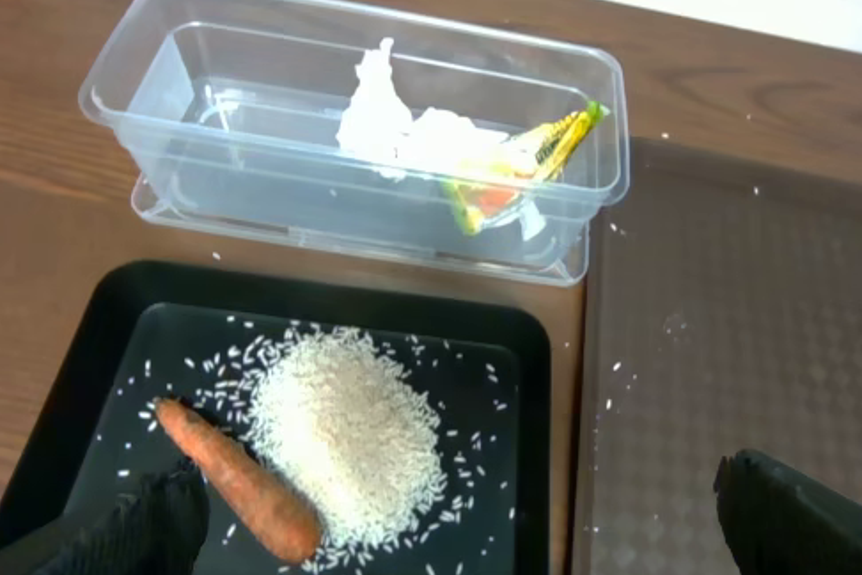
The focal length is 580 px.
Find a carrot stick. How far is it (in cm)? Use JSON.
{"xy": [266, 506], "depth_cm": 30.0}
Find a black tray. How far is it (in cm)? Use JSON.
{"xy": [164, 306], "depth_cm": 37.2}
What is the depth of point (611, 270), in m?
0.431
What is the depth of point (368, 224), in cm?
39.5
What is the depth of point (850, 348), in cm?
42.5
